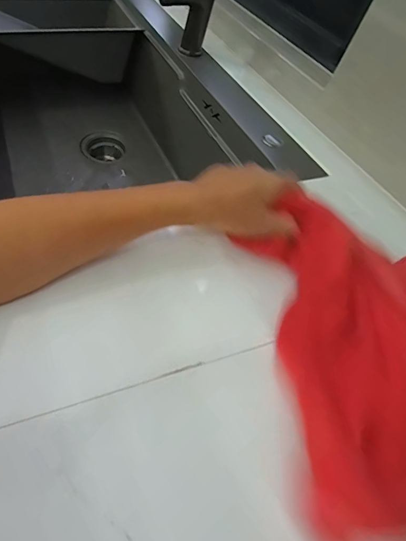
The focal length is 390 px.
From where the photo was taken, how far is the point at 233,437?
0.327 m

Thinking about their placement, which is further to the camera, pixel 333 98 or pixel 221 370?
pixel 333 98

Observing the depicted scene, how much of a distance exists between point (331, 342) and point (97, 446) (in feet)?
0.665

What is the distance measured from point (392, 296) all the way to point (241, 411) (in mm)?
164

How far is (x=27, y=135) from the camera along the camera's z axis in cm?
86.2

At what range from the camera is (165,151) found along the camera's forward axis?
826 millimetres

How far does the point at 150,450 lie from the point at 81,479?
5.0 centimetres

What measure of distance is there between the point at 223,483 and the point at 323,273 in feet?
0.619

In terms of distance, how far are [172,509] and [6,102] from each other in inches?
33.09

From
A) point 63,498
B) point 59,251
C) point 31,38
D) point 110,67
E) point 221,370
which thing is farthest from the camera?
point 110,67

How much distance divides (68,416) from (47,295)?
0.319 ft

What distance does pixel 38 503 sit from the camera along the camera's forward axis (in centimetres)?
27.3

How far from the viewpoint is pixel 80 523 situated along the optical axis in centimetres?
27.6

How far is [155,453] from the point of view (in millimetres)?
308

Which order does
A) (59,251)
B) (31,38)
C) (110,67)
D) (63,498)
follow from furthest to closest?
1. (110,67)
2. (31,38)
3. (59,251)
4. (63,498)

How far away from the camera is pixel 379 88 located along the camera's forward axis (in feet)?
1.876

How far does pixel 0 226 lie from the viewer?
0.282 m

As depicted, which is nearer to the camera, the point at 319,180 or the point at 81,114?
the point at 319,180

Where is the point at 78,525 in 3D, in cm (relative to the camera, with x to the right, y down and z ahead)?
(-8.3, 15.3, 27.5)

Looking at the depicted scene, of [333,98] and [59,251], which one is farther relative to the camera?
[333,98]

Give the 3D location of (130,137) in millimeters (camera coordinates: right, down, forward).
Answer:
(-164, -303, 813)

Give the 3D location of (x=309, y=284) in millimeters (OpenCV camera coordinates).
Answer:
(90, 4, 396)

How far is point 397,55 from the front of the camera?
537mm
